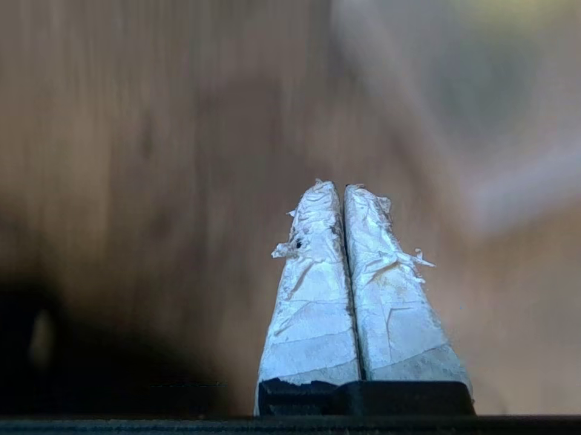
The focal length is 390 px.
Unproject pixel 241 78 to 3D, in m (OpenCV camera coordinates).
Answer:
(-0.037, -0.105, 0.295)

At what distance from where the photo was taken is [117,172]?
1.168 ft

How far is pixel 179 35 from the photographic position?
0.283 metres

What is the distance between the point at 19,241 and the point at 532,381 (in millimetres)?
617

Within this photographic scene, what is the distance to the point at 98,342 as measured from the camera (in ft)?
1.684

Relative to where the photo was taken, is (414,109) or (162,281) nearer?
(414,109)

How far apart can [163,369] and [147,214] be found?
0.262 meters

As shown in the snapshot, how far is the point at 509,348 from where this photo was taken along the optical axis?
0.437 meters

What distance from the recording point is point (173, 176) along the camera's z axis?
352 mm

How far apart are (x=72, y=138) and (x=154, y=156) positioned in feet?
0.234

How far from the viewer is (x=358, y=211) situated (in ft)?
0.371

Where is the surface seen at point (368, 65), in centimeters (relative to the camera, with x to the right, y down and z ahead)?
(5.6, -10.9, 27.7)

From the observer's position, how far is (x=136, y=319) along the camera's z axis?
0.473 m

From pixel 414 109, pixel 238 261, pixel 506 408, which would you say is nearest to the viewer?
pixel 414 109

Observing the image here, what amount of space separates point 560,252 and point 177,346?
44.1 cm

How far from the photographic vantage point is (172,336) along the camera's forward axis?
0.485m

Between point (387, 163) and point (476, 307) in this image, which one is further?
point (476, 307)

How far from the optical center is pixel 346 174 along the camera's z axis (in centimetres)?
33.0

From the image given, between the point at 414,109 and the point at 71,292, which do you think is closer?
the point at 414,109

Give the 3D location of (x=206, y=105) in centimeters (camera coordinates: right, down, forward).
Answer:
(-6.6, -8.8, 31.0)

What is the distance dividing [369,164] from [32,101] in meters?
0.281

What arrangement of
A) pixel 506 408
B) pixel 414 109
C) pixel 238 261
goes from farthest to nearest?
pixel 506 408
pixel 238 261
pixel 414 109

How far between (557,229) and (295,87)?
264 mm
